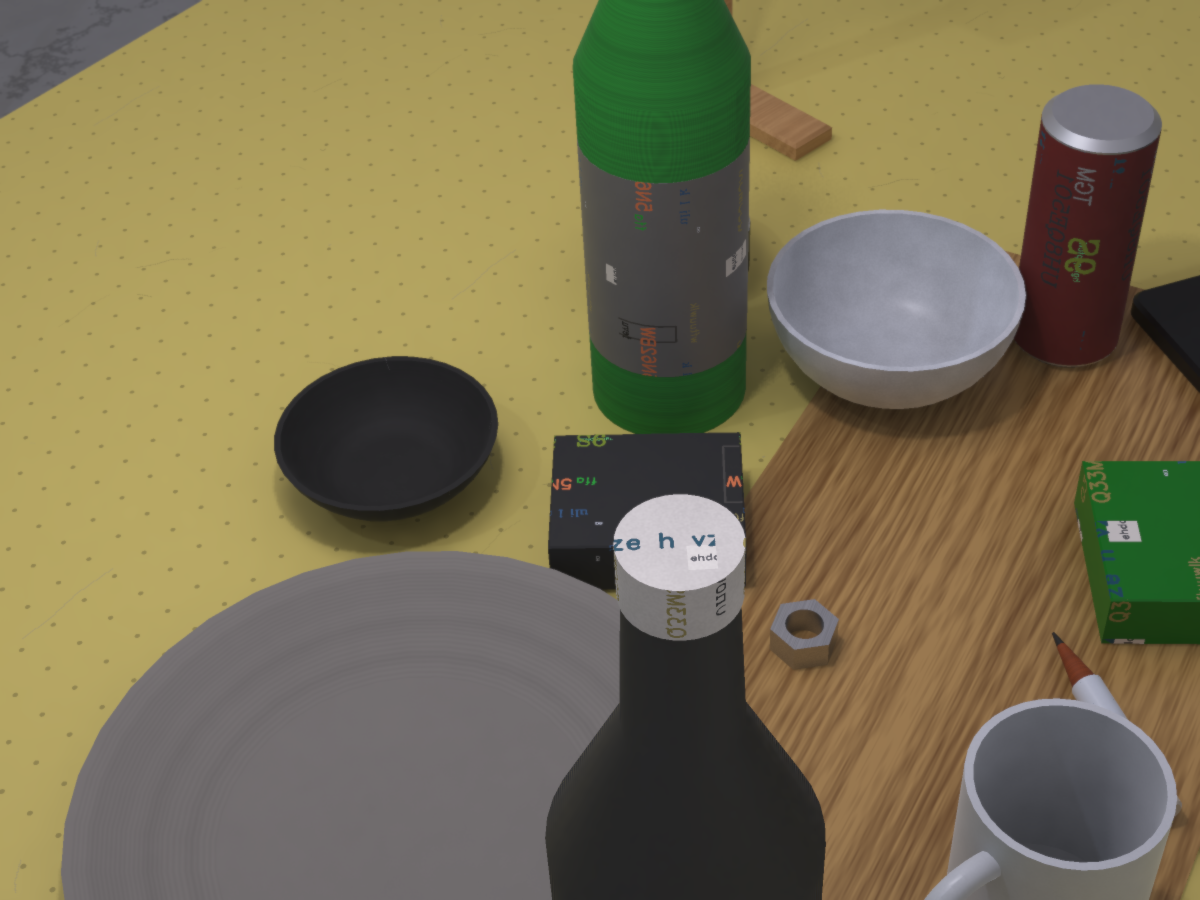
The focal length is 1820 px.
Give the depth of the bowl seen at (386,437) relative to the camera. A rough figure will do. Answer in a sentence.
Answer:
The distance from the camera to the bowl seen at (386,437) comes out to 88 centimeters.
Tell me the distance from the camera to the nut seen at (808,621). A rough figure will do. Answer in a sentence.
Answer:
As far as I can tell, the nut seen at (808,621) is 78 centimeters from the camera.
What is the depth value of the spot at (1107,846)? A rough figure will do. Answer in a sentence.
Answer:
The z-distance from the camera to the spot at (1107,846) is 67 centimeters.
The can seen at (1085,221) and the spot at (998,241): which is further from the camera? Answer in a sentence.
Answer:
Depth comparison of the can seen at (1085,221) and the spot at (998,241): the farther is the spot at (998,241).
